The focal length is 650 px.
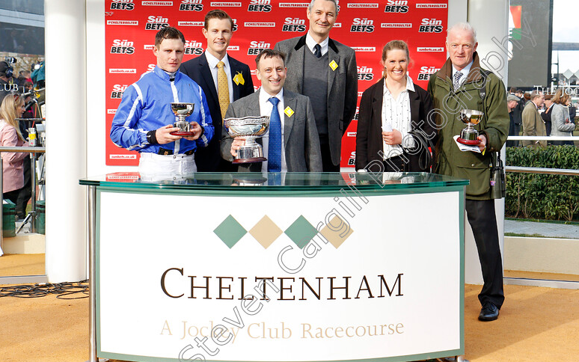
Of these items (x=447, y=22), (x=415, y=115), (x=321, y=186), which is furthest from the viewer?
(x=447, y=22)

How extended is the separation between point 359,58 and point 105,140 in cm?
257

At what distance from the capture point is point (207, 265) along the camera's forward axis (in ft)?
11.5

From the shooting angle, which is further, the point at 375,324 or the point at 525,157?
the point at 525,157

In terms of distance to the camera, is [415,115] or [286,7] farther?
[286,7]

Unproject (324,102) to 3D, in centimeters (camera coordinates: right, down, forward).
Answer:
(27, -62, 507)

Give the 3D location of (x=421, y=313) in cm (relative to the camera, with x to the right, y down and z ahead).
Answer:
(75, 75, 366)

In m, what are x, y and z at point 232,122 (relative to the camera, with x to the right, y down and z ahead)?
(-0.39, -0.40, 4.38)

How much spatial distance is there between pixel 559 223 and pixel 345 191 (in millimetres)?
4010

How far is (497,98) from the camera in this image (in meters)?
4.83

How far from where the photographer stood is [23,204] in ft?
20.9

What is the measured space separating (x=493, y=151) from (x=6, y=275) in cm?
462

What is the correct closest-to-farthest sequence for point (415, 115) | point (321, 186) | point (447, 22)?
point (321, 186) → point (415, 115) → point (447, 22)

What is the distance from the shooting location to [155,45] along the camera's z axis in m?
4.67

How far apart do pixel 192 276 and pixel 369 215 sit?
3.35 ft

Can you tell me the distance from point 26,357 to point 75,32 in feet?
10.6

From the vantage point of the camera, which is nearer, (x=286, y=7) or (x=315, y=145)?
(x=315, y=145)

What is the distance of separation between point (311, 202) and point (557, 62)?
13.2 ft

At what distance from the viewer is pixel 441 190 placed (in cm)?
372

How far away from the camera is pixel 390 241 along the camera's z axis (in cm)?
360

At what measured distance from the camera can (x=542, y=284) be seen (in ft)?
20.4

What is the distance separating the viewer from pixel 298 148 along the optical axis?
475 centimetres

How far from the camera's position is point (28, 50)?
616cm
